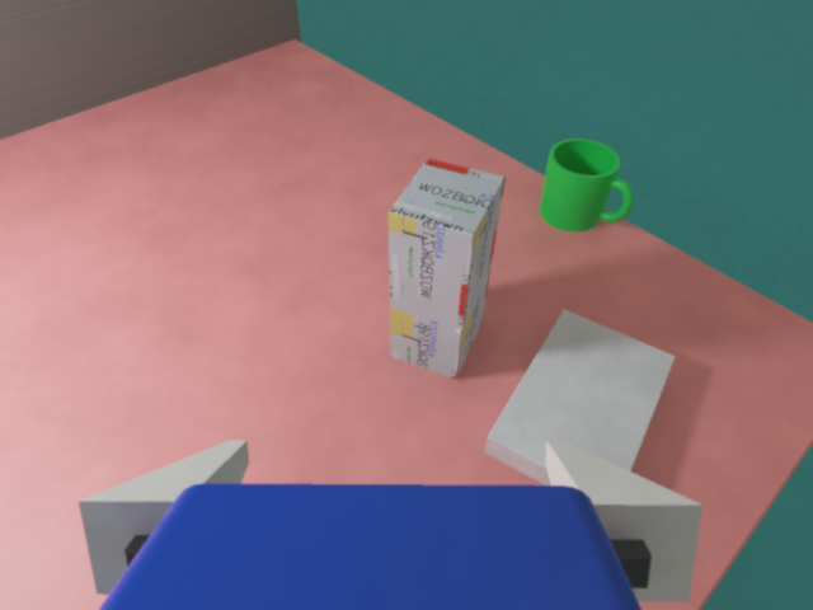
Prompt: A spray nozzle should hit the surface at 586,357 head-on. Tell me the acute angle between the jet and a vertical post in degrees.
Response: 0°

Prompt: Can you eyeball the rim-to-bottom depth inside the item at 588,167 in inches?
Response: 3 inches

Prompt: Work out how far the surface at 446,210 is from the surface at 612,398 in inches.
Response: 8 inches

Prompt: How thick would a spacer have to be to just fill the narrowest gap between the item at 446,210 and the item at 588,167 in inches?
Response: 6 inches

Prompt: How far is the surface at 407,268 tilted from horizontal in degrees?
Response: 90°

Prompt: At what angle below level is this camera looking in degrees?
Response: 48°

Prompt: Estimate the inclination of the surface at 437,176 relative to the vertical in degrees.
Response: 90°

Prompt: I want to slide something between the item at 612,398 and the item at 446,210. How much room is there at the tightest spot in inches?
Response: 2 inches

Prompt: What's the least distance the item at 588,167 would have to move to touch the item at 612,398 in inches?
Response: 5 inches

